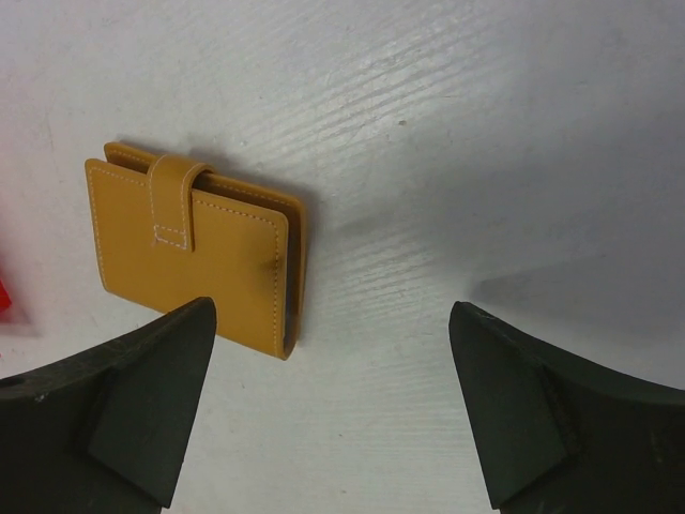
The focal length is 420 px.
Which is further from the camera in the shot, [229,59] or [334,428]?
[334,428]

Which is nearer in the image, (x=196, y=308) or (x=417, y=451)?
(x=196, y=308)

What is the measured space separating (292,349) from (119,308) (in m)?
0.116

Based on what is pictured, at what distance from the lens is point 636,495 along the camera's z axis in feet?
0.202

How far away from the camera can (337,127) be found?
0.153 metres

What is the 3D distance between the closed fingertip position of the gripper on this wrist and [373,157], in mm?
56

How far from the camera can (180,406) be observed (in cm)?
11.5

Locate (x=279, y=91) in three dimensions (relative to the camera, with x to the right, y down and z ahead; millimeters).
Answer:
(-22, -61, 156)

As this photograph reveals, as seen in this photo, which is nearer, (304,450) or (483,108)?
(483,108)

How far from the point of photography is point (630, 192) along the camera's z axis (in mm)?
127

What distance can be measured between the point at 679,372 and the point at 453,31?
0.136m

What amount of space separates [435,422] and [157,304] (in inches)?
5.55

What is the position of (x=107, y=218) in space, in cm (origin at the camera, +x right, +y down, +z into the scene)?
(-10.7, -1.7, 19.2)

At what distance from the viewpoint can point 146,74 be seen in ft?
0.571

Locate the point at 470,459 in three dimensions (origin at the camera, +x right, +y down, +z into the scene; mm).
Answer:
(59, 93, 190)

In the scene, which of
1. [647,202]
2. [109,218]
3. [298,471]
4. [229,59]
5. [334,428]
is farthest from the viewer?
[298,471]

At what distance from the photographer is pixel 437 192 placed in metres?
0.149

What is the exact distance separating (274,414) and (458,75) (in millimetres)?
186

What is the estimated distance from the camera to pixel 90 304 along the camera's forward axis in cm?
25.0

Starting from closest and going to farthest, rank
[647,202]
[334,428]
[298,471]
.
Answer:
1. [647,202]
2. [334,428]
3. [298,471]

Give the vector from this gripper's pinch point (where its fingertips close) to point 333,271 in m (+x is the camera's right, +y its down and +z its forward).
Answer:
(0.000, -0.012, 0.028)

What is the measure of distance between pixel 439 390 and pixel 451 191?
88mm

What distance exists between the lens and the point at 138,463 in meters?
0.092

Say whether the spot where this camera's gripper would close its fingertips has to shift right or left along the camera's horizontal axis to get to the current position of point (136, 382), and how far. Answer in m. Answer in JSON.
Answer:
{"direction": "left", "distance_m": 0.041}

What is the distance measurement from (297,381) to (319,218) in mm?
89

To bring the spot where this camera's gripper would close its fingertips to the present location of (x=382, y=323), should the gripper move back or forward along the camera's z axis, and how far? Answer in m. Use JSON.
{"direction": "forward", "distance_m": 0.030}

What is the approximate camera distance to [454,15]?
0.127 metres
